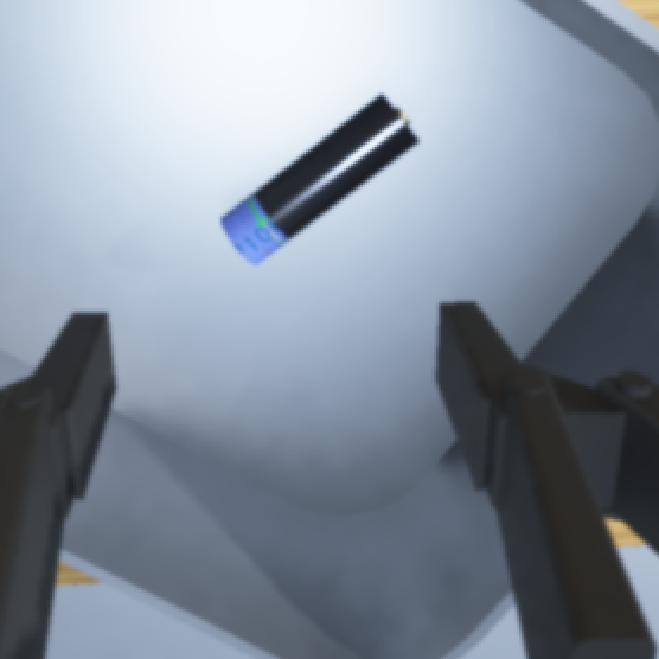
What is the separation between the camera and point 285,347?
30.4cm

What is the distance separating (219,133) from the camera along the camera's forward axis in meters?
0.27

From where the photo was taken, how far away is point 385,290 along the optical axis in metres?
0.30

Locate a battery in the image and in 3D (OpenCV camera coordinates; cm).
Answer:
(318, 178), at (-0.4, -4.9, 25.4)

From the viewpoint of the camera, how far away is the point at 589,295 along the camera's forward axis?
0.969 feet

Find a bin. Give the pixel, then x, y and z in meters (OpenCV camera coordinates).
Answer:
(124,72), at (-0.069, -0.087, 0.252)

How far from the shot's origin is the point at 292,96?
260mm
